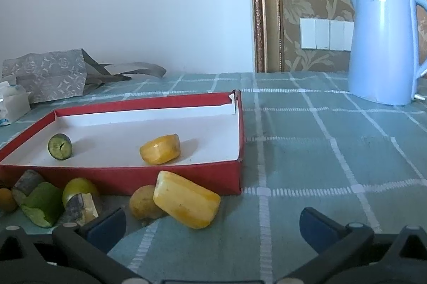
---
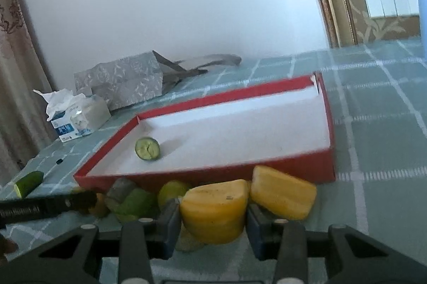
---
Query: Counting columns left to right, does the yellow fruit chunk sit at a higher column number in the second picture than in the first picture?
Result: yes
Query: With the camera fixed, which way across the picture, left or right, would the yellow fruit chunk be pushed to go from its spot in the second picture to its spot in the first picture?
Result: left
